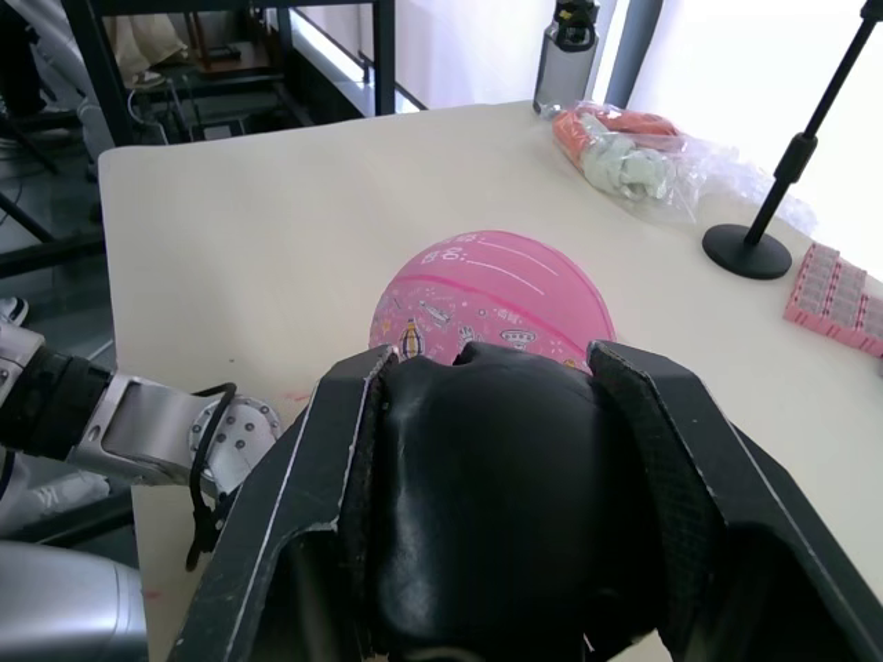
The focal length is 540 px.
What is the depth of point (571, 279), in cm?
34.8
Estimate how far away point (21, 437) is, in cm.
29.2
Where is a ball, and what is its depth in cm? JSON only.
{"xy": [489, 286], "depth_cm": 32.9}
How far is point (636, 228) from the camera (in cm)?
68.2
